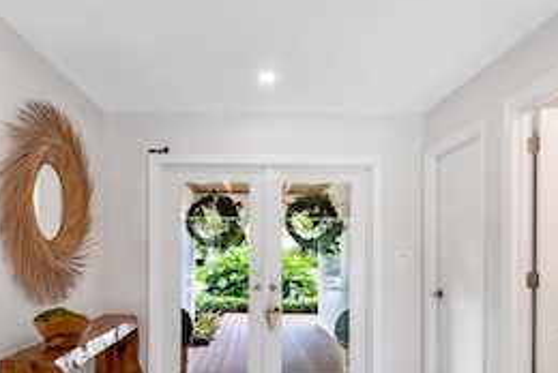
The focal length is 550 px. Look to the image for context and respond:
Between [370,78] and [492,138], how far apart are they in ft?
2.79

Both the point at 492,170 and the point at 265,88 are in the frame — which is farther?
the point at 265,88

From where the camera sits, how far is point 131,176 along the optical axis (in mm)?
4385

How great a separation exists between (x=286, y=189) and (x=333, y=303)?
1.01m

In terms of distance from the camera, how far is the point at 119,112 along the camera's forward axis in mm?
4442

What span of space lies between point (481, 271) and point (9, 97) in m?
2.75

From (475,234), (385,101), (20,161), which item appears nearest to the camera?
(20,161)

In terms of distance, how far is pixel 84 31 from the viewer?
291 centimetres

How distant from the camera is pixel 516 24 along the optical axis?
273cm

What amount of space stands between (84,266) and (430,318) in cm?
257

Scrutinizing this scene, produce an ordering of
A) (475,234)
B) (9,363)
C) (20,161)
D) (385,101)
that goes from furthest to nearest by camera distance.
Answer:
(385,101)
(475,234)
(20,161)
(9,363)

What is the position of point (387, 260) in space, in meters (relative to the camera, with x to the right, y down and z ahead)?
(0.86, 0.60, 4.30)

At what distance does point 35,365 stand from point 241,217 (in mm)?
2342

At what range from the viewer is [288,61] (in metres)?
3.27

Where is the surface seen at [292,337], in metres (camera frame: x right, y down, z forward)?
(0.12, 1.25, 4.39)

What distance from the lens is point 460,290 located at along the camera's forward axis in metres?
3.68

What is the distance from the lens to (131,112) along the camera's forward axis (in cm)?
445

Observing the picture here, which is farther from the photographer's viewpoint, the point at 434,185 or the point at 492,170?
the point at 434,185

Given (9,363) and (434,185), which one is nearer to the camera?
(9,363)

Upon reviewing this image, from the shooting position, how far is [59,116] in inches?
134

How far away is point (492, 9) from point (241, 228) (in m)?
2.55

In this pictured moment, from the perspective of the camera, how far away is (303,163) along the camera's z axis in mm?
4428

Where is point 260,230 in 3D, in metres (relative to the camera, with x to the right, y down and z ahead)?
(-0.14, 0.38, 4.46)
